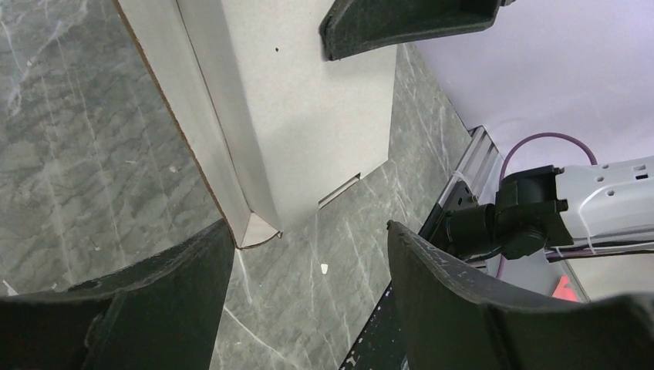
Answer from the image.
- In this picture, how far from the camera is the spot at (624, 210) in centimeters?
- 30.7 cm
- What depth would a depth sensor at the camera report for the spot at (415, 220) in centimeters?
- 43.2 cm
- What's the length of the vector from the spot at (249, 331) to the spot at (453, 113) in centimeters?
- 50.5 cm
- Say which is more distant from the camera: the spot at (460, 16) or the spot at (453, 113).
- the spot at (453, 113)
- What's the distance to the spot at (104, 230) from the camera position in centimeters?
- 21.7 cm
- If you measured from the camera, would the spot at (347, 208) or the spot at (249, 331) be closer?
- the spot at (249, 331)
